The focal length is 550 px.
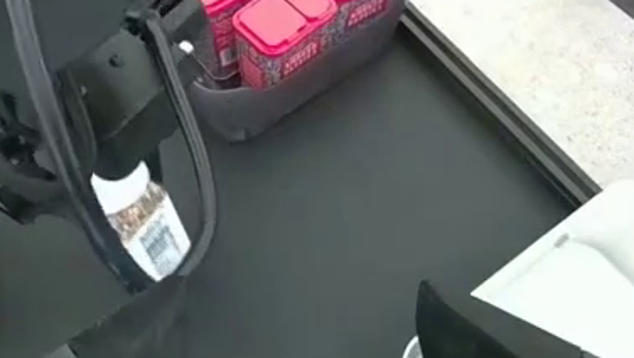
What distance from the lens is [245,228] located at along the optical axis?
404 millimetres

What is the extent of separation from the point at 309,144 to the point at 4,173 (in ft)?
0.834

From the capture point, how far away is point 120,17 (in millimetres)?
164

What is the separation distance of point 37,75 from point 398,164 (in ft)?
1.049

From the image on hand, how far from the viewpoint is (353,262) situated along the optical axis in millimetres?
396

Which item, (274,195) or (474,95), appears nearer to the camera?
(274,195)

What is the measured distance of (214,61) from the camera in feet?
1.415

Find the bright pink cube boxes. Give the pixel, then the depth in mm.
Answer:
(285,16), 381 mm

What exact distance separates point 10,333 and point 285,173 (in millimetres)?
233

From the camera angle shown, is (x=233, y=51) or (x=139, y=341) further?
(x=233, y=51)

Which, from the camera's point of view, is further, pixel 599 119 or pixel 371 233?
pixel 599 119

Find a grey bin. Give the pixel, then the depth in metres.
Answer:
(263, 105), 0.401 metres

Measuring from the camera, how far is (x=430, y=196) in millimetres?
422

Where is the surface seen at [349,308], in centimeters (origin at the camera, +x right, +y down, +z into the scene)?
(2.2, 9.0, 38.1)

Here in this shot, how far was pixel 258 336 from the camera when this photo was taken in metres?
0.369

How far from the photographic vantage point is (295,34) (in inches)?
14.80

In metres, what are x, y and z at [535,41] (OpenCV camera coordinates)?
(0.591, -0.374, 1.580)

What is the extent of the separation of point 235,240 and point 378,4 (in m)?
0.204

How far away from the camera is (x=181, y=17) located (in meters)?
0.257
